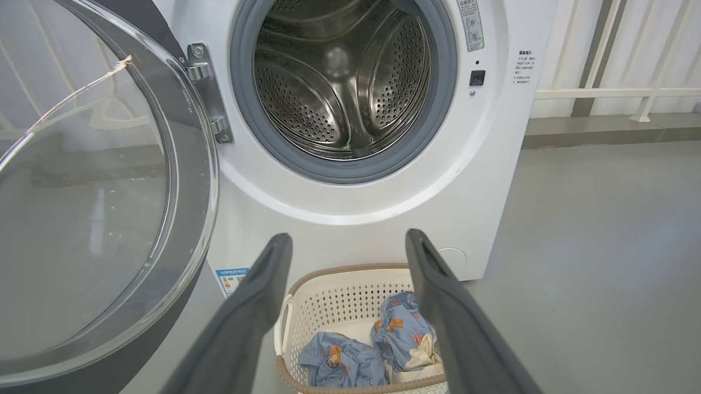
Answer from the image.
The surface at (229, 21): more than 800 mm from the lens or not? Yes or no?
No
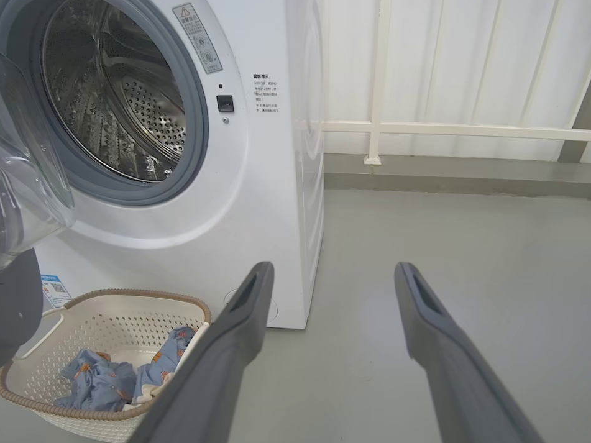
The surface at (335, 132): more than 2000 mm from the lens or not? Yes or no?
No
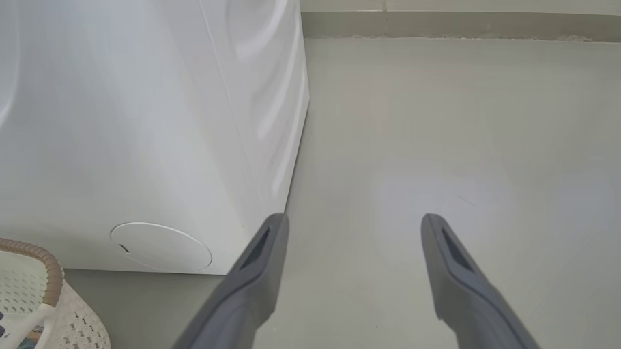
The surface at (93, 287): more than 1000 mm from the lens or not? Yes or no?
No
